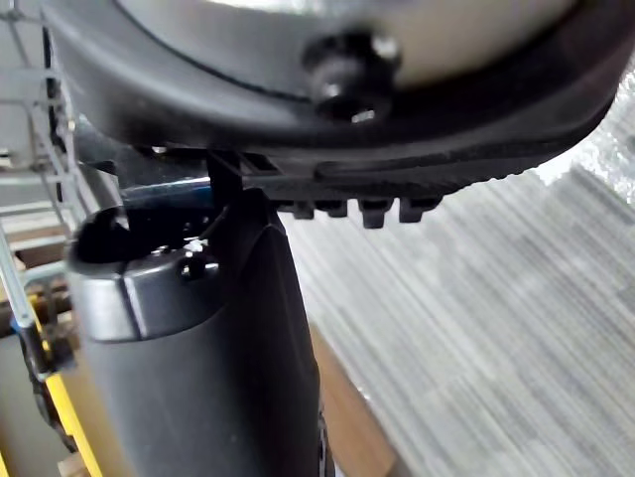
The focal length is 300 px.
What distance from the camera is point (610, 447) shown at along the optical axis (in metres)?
0.647

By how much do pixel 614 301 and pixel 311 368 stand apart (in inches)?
28.51

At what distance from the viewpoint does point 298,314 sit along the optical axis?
7.7 cm

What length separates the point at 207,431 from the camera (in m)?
0.053

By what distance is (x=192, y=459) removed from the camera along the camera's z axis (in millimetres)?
51

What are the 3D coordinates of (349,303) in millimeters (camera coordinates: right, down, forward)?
(89, 203, 1016)

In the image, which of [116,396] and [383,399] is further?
[383,399]

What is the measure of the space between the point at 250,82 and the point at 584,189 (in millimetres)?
668

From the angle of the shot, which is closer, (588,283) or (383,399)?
(588,283)

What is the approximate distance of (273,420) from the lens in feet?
0.209

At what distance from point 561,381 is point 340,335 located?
2.126ft

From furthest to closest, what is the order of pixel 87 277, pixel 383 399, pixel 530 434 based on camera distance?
pixel 383 399 → pixel 530 434 → pixel 87 277

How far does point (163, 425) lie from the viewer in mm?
49

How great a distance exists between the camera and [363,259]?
902mm

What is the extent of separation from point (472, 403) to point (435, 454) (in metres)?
0.332

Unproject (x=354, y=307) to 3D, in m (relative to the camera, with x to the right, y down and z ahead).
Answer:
(0.106, 0.215, 1.010)

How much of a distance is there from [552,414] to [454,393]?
23.2 cm

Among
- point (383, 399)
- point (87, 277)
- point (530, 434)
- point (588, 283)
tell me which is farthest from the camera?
point (383, 399)

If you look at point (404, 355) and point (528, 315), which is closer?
point (528, 315)

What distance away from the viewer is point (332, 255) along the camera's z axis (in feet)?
3.209

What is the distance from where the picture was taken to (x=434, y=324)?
832mm

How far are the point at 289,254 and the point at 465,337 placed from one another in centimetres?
83.7

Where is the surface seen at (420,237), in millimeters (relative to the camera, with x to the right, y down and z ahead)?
(244, -16, 755)
